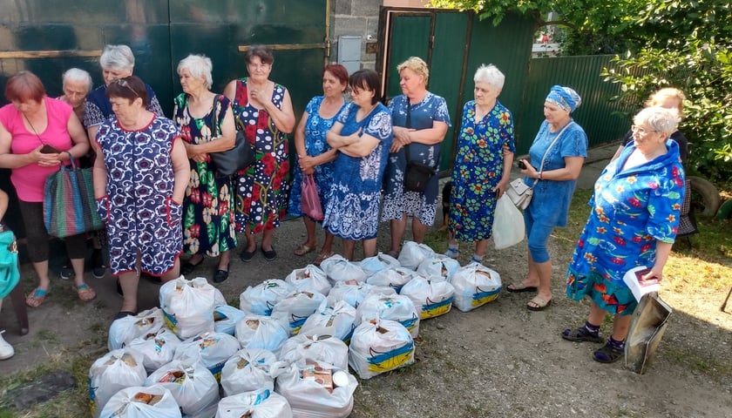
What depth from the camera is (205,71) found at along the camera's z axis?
3.96 metres

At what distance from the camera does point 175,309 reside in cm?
340

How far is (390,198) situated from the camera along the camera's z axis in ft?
15.5

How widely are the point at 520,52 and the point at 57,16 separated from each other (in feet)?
18.7

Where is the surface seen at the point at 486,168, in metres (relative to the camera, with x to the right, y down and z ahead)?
(0.96, -0.32, 4.58)

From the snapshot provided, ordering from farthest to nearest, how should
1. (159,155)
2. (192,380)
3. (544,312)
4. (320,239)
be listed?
(320,239), (544,312), (159,155), (192,380)

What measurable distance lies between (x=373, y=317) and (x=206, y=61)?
6.97 feet

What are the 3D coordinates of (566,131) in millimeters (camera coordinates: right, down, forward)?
(1374, -533, 3920)

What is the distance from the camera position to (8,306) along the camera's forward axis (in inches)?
157

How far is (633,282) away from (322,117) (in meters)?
2.51

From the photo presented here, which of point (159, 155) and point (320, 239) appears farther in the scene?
point (320, 239)

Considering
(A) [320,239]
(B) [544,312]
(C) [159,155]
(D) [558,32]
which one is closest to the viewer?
(C) [159,155]

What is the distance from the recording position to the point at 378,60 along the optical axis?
6.00 m

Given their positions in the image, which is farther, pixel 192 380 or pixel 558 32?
pixel 558 32

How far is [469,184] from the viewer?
4684 millimetres

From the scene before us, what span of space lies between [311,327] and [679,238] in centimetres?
427

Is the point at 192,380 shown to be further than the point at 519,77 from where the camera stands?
No

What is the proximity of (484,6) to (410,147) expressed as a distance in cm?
307

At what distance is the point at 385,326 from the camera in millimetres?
3467

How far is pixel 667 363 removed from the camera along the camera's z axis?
388cm

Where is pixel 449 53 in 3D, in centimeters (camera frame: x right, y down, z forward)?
(98, -184, 676)

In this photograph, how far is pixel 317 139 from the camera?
14.8 feet

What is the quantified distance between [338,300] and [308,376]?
2.95 ft
